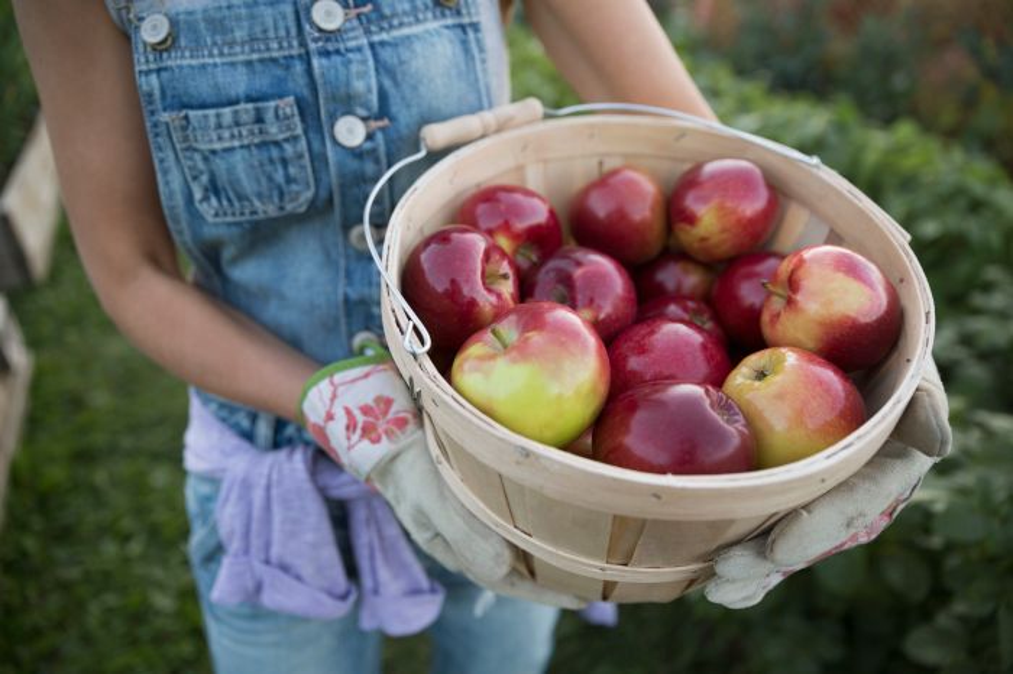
Seen from the camera, the wooden handle grip near (479, 125) lies at a depth of 743 mm.
End to end, the apple near (675, 431) spans about 80 mm.
From where the picture was taken, the gardening glove near (405, 469) is about 706 mm away.
The segment joining the apple near (675, 431) and the purple cloth near (306, 540) has a length of 296 mm.
Measured from the camera, the farther of the apple near (675, 431) and the purple cloth near (306, 540) is the purple cloth.
